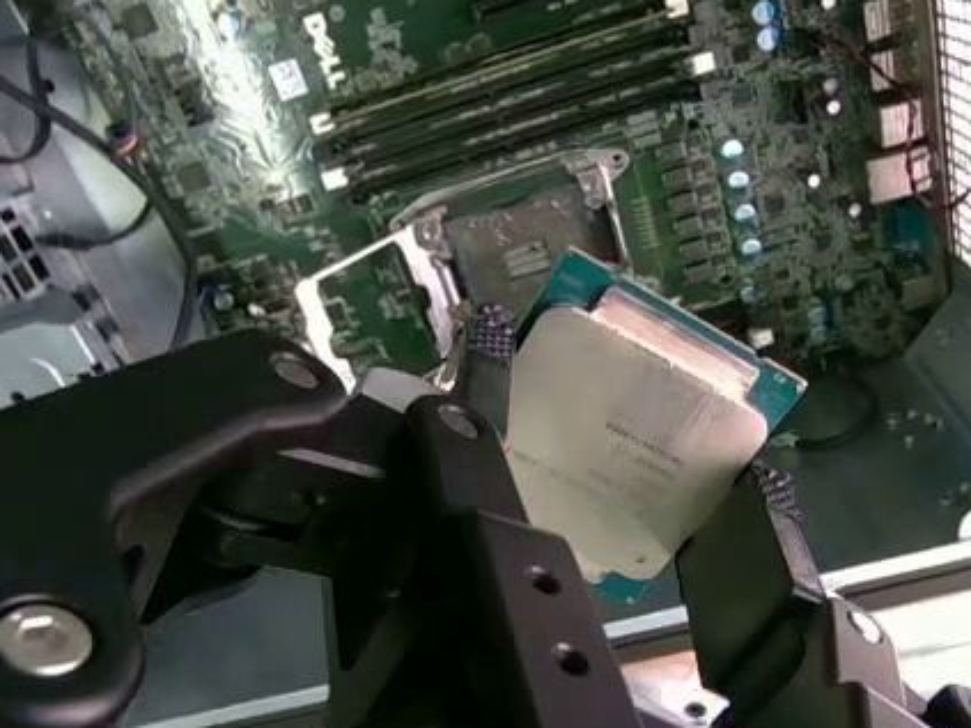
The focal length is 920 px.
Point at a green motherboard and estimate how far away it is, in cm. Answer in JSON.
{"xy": [676, 120], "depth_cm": 35.8}
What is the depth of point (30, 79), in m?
0.345
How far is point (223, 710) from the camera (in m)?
0.328
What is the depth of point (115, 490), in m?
0.078
